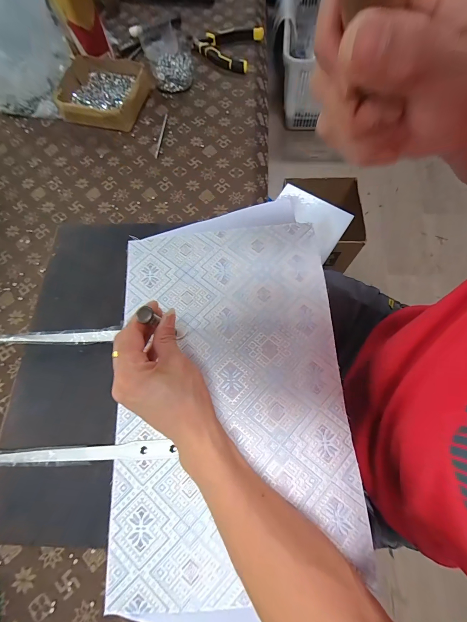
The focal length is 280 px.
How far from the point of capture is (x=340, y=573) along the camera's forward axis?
22.3 cm

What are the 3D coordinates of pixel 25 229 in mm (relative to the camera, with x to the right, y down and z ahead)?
(-322, -127, 428)

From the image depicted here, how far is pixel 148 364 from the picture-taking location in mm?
253

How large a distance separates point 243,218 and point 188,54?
0.345m

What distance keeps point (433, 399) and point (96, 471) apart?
351mm

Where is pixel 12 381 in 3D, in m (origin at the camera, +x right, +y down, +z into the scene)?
(-0.283, 0.090, 0.354)

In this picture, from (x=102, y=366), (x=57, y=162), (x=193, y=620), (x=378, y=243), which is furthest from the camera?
(x=378, y=243)

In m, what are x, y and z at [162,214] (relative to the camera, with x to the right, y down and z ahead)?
(-0.111, -0.149, 0.428)

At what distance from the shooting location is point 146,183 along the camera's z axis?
1.467 ft

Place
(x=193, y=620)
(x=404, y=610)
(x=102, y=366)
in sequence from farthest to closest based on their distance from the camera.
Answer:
(x=404, y=610) → (x=102, y=366) → (x=193, y=620)

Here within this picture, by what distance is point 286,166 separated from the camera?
1404mm

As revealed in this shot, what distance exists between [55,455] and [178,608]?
196mm

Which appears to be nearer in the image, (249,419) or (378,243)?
(249,419)

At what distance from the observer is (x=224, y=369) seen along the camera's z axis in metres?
0.335

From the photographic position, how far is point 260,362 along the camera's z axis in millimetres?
340

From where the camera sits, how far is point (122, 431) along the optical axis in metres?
0.318

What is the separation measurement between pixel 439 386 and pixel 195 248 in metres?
0.318

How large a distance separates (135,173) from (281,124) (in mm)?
1250

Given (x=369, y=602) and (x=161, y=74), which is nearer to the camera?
(x=369, y=602)

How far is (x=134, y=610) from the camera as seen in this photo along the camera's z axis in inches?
10.46

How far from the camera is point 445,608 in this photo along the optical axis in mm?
743

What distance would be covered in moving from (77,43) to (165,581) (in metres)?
0.791

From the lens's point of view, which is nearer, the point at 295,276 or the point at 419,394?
the point at 419,394
